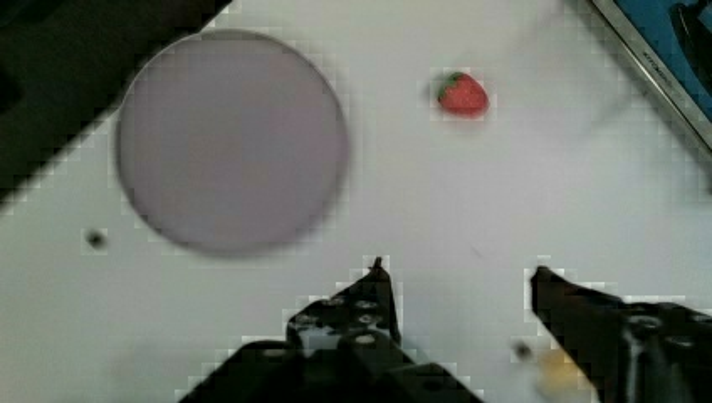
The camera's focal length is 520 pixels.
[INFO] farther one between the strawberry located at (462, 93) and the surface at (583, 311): the strawberry located at (462, 93)
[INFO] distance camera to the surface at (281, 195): 495 millimeters
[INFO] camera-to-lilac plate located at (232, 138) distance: 480 millimeters
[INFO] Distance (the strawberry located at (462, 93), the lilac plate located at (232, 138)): 230 millimeters
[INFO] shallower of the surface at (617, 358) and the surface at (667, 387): the surface at (667, 387)
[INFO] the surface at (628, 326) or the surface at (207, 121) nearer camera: the surface at (628, 326)
